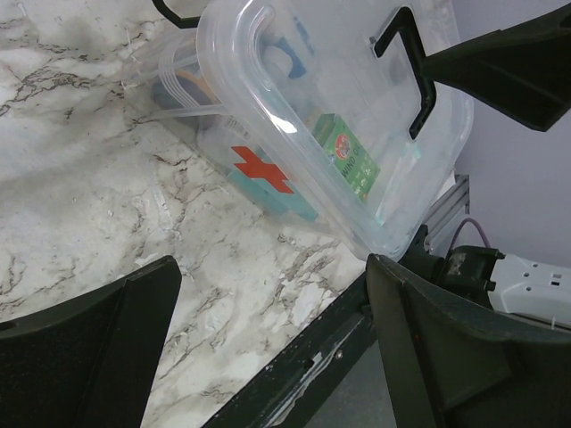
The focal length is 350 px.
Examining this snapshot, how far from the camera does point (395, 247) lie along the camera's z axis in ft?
0.878

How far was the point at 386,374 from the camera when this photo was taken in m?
0.123

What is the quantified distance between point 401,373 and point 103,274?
21.3 cm

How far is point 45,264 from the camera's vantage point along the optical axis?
21.6 cm

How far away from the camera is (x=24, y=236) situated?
0.206m

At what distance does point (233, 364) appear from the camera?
0.341 meters

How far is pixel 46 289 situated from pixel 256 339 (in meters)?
0.201

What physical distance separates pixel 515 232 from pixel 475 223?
7.6cm

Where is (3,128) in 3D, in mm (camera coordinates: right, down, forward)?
(-159, -50, 192)

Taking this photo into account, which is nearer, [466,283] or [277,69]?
[277,69]

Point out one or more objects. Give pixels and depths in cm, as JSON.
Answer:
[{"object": "teal latch", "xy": [272, 194], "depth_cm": 29.4}, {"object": "red cross", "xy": [263, 169], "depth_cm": 25.2}, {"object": "green box", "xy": [348, 159], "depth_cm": 21.9}]

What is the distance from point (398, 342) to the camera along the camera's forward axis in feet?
0.358

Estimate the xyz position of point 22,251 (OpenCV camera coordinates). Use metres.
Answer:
(-0.159, 0.019, 0.206)

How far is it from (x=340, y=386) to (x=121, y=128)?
43.0cm

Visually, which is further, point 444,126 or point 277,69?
point 444,126

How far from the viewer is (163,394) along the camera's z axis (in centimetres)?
28.9

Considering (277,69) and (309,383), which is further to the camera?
(309,383)

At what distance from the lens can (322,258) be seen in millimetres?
422
